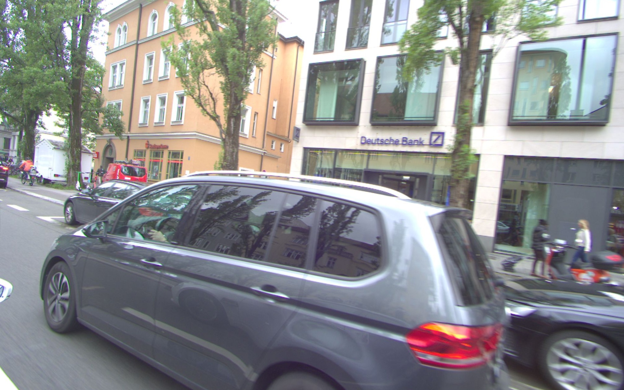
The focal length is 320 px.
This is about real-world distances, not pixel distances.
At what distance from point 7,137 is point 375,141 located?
216ft

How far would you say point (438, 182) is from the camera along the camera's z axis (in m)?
50.7

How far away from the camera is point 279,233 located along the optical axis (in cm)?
296

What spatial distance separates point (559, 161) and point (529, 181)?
1203 millimetres

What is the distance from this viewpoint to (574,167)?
12.2 metres

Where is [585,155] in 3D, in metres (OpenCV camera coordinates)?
(10.15, -1.72, 11.95)

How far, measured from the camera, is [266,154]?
29.9m

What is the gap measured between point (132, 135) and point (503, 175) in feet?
97.5

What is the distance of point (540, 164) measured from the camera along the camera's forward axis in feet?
41.7

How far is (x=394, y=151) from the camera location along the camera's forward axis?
607 inches

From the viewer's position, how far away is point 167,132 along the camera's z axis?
84.7 feet

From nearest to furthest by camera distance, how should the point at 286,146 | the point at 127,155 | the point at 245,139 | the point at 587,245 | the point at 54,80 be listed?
1. the point at 587,245
2. the point at 54,80
3. the point at 245,139
4. the point at 127,155
5. the point at 286,146

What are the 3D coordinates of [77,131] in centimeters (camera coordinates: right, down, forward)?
(-1580, -464, 2149)

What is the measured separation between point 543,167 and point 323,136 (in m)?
9.82

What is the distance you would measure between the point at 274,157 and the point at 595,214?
2405 centimetres

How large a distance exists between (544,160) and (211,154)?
21.3 metres

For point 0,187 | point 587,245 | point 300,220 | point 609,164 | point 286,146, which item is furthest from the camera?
point 286,146

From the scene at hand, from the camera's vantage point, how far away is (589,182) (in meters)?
12.0

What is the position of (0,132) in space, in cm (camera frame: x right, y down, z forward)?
(-5091, -1117, 5215)

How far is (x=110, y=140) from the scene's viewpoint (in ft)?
104

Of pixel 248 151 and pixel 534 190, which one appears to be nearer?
pixel 248 151

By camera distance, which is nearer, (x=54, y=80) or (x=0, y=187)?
(x=0, y=187)

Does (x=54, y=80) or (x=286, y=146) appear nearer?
(x=54, y=80)
